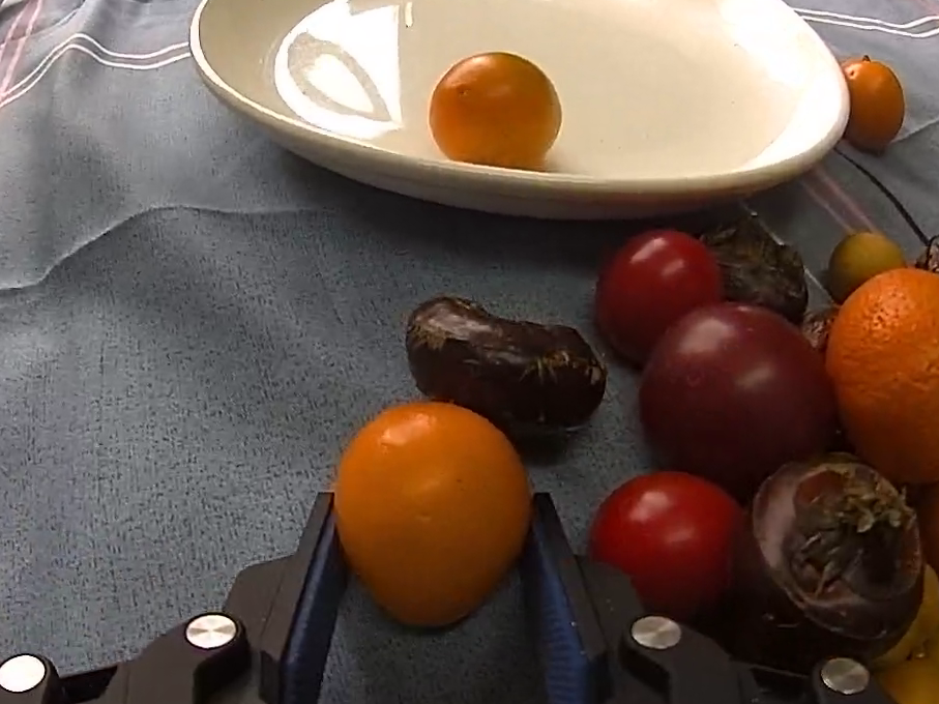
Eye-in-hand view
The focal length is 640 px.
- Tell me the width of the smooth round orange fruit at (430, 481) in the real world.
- 35 mm
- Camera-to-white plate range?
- 225 mm
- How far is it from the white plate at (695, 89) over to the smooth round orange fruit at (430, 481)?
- 208 mm
